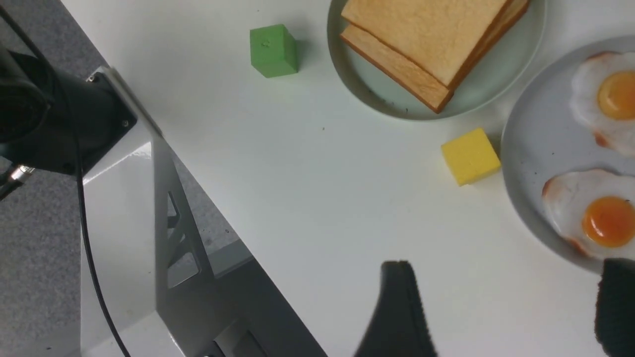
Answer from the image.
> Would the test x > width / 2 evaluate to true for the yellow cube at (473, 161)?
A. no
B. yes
B
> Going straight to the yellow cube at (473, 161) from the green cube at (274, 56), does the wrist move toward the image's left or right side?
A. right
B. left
A
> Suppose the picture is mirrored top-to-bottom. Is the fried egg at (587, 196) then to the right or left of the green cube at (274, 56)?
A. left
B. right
B
